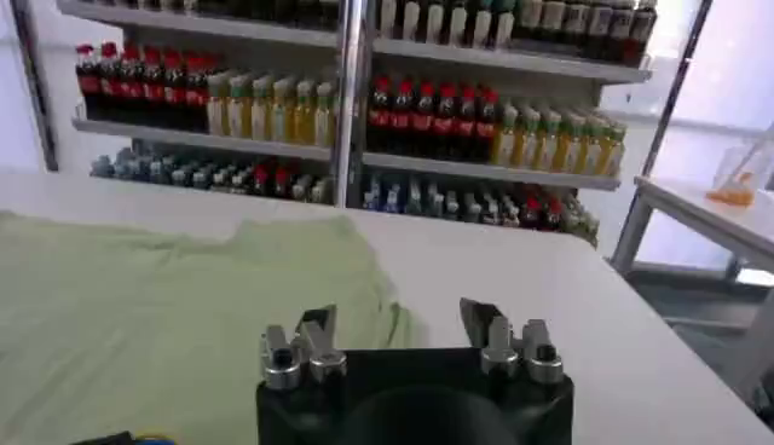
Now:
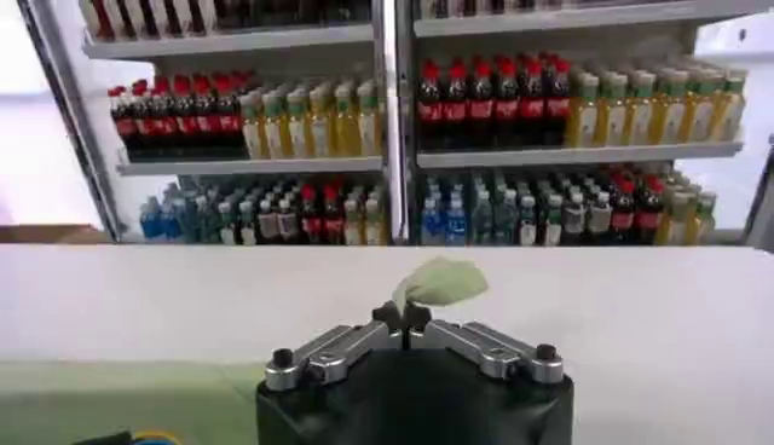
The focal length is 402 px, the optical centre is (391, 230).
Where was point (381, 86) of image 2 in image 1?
[340, 88]
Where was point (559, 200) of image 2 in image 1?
[478, 208]
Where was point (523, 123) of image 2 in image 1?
[455, 139]
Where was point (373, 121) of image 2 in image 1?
[327, 117]
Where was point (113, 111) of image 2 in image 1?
[78, 67]
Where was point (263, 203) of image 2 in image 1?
[216, 177]
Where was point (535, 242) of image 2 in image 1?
hidden
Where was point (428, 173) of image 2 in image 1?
[372, 173]
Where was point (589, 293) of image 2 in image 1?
[459, 247]
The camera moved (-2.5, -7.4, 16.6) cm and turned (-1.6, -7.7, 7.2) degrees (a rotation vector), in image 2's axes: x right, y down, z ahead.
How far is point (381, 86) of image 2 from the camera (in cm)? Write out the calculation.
Match in image 1: (340, 88)
Lens distortion: small
With the camera's turn undone = (340, 88) rotated by (1.6, 7.7, -7.2) degrees = (376, 81)
Parallax in x = 376 - 381 = -5 px, too small to triangulate
Estimated depth ~ 104.9 cm
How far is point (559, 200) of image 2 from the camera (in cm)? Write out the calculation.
Match in image 1: (478, 208)
Lens distortion: small
With the camera's turn undone = (478, 208) rotated by (1.6, 7.7, -7.2) degrees = (532, 181)
Parallax in x = 532 - 559 = -27 px
Pixels from centre = 532 - 391 = 141 px
Depth = (focal length * move right - pixels from centre * move ahead) / parallax = (402 * (-2.5) - 141 * 16.6) / (-27) = (-1005 - 2340.6) / (-27) = -3345.6 / (-27) = 123.9 cm
